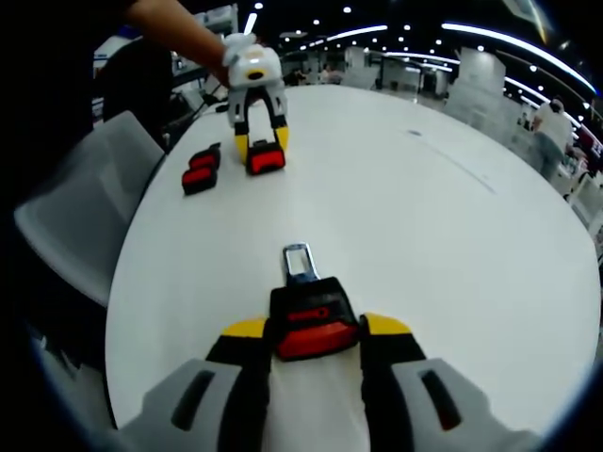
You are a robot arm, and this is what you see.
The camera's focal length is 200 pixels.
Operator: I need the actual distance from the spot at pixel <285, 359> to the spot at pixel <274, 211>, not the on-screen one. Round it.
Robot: Approx. 15 cm.
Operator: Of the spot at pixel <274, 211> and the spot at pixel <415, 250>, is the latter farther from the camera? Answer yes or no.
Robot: No.
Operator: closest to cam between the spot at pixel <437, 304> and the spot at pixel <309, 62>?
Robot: The spot at pixel <437, 304>.
